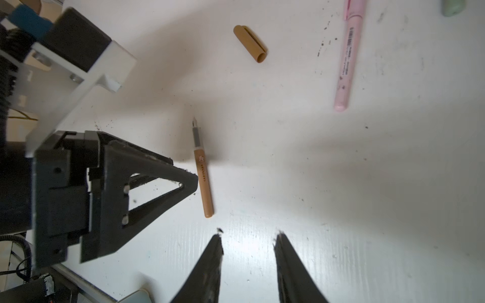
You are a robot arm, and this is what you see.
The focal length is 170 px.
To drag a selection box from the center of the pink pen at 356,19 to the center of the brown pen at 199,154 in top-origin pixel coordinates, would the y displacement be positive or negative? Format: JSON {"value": "positive"}
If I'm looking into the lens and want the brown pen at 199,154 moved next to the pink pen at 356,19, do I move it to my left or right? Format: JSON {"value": "left"}
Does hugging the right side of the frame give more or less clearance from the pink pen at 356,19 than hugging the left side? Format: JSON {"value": "less"}
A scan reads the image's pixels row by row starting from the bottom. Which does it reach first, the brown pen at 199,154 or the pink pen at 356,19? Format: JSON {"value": "the brown pen"}
